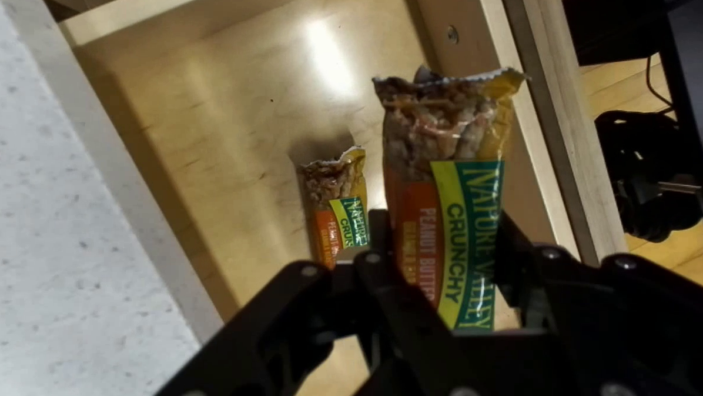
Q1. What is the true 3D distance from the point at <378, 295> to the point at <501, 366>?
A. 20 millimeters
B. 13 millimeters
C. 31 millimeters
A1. C. 31 millimeters

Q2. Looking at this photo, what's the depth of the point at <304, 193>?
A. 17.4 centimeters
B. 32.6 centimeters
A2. B. 32.6 centimeters

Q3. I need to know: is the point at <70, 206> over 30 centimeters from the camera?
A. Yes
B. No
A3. B. No

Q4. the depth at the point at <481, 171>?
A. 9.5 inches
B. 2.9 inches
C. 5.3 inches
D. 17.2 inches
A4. C. 5.3 inches

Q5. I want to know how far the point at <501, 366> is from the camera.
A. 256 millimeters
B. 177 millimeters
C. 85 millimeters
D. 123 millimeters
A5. C. 85 millimeters

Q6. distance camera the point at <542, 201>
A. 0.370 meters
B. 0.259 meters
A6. B. 0.259 meters

